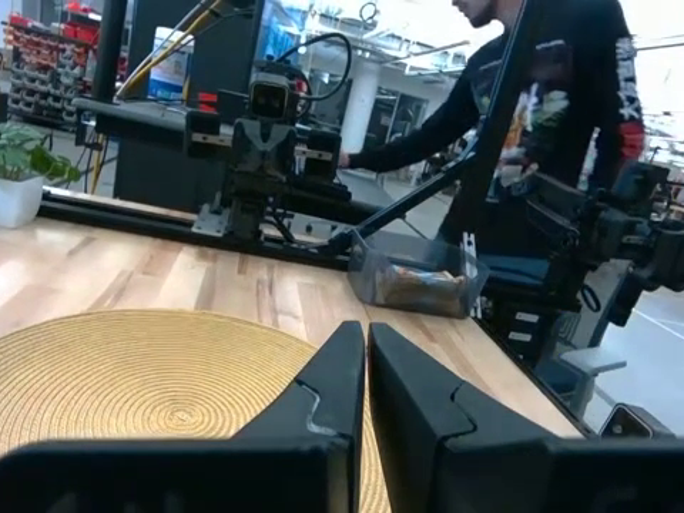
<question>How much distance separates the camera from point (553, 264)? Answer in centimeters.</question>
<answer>Close to 87.3 centimeters.</answer>
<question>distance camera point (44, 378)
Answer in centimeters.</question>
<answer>Around 35.0 centimeters.</answer>
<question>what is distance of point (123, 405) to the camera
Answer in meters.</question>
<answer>About 0.354 meters from the camera.</answer>
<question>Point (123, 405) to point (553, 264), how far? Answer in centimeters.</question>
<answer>About 77.5 centimeters, straight-line.</answer>
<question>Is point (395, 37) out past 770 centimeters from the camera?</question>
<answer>no</answer>
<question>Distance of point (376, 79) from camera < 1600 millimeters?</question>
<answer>no</answer>
